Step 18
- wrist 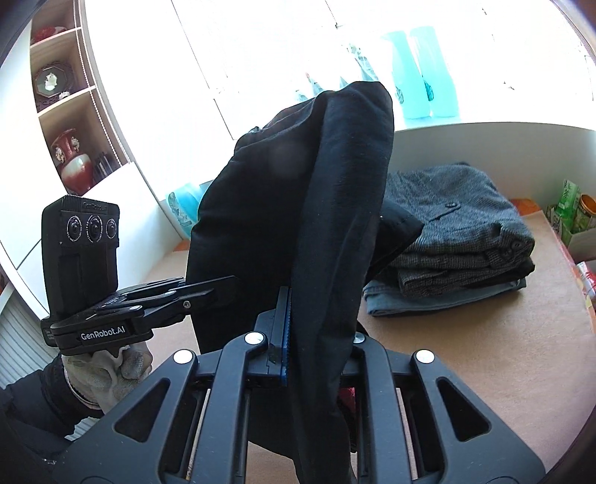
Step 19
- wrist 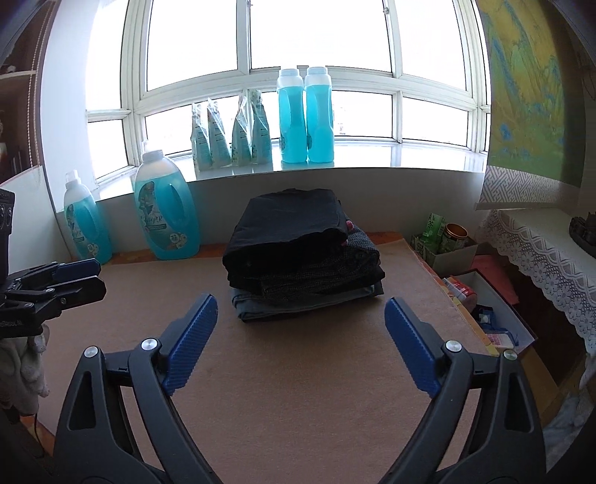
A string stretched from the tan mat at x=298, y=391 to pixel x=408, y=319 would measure 0.20 meters.
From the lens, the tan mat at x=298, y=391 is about 0.22 meters away.
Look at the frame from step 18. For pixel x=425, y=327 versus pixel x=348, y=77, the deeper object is pixel x=348, y=77.
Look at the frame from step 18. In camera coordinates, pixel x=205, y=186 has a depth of 0.63 meters.
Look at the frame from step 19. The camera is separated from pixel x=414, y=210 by 0.57 meters.
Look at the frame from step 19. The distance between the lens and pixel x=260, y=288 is 0.30 meters.
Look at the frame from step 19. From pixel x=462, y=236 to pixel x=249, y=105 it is 0.69 meters.
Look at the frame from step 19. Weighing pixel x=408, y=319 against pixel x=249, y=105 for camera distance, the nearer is pixel x=408, y=319.
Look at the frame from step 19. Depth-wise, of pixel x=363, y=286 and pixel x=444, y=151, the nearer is pixel x=363, y=286.
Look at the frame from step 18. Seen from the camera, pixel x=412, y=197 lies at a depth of 0.28 meters.
